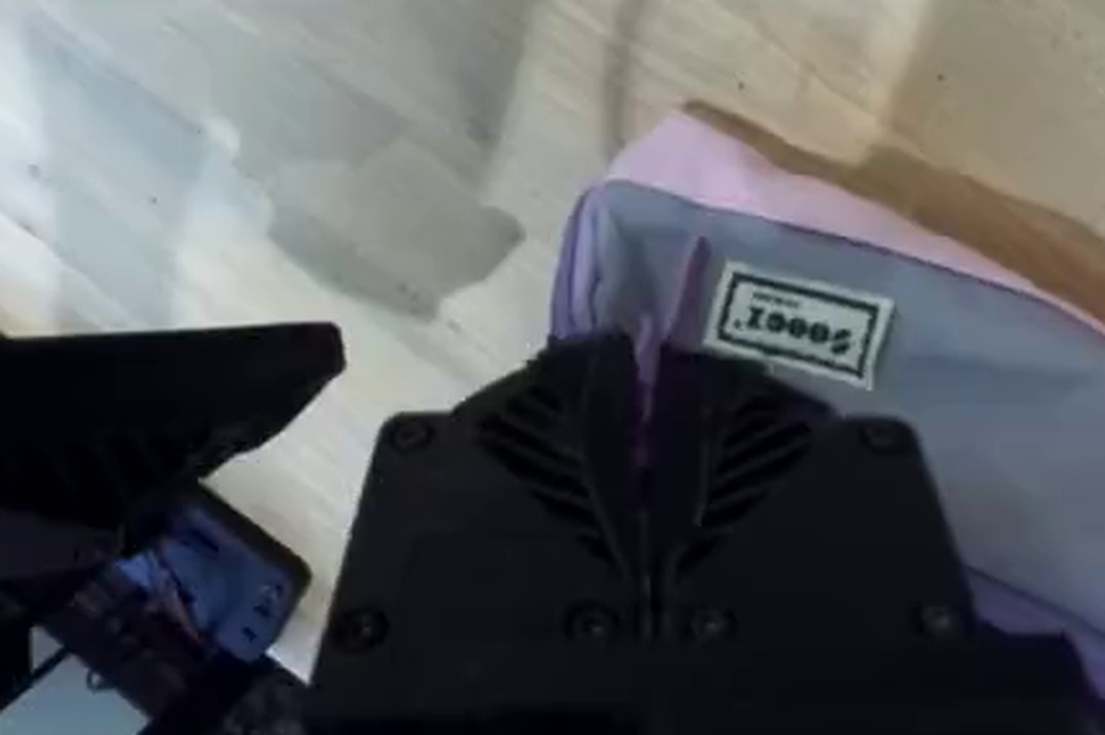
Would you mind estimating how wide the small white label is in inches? Approx. 0.7 inches
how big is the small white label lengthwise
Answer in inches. Approx. 1.5 inches
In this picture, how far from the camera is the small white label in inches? Approx. 8.1 inches
